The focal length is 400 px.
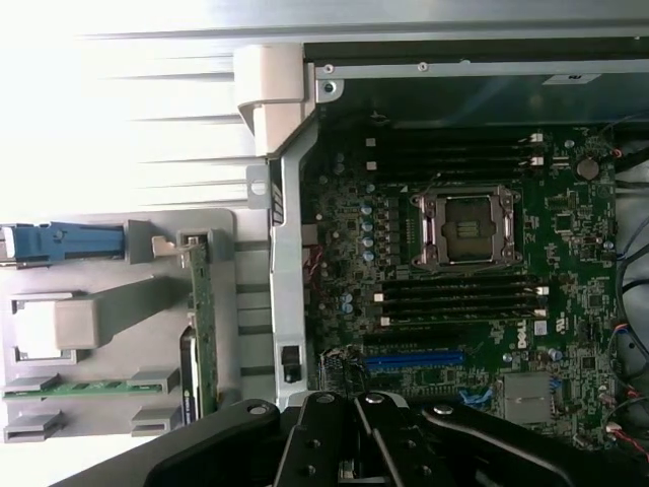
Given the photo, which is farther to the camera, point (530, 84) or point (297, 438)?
point (530, 84)

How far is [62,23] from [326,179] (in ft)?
0.929

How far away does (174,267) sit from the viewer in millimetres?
371

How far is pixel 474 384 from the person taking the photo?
368 millimetres

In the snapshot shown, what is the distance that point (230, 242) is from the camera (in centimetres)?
37.2

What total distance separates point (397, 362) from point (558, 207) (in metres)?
0.206

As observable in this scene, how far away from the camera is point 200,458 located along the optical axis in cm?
8.5

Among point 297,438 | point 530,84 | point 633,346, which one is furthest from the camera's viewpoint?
point 633,346

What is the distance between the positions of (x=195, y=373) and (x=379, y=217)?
19.9cm

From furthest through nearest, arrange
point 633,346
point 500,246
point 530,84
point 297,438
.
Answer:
point 633,346
point 500,246
point 530,84
point 297,438

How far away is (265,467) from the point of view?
0.099 meters

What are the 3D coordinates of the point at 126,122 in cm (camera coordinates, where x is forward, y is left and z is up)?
(37.0, 18.4, 11.7)

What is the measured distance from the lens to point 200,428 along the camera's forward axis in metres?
0.091

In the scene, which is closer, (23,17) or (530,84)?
(530,84)

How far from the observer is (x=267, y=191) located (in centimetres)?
22.3

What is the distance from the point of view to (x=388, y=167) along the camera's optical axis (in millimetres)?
355

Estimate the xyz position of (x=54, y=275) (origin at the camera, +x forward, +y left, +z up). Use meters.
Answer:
(0.365, 0.249, -0.025)

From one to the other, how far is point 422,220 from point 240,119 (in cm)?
19.2

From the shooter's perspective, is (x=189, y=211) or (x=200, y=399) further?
(x=189, y=211)

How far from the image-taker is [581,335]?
0.370 meters

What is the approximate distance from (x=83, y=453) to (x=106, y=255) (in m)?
0.213

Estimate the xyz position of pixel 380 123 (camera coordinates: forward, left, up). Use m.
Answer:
(0.329, -0.047, 0.103)

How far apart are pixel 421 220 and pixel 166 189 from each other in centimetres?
23.7
